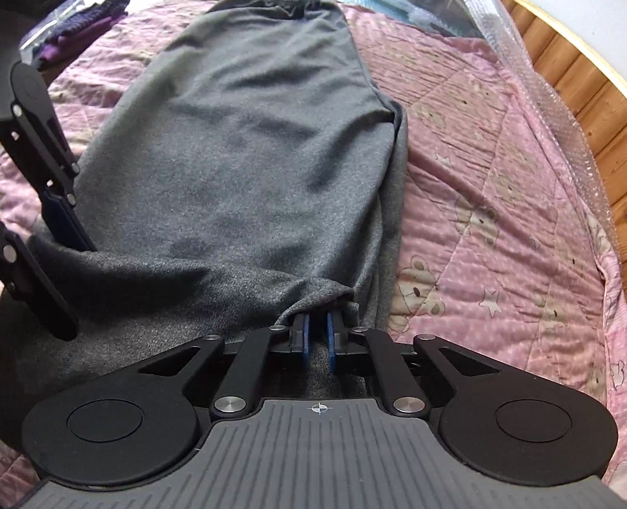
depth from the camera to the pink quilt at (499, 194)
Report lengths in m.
0.318

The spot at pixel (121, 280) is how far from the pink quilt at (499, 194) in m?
0.380

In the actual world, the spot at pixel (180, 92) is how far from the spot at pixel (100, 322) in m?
0.235

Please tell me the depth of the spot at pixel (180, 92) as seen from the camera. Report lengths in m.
0.252

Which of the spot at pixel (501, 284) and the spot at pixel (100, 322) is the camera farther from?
spot at pixel (501, 284)

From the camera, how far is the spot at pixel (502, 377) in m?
0.062

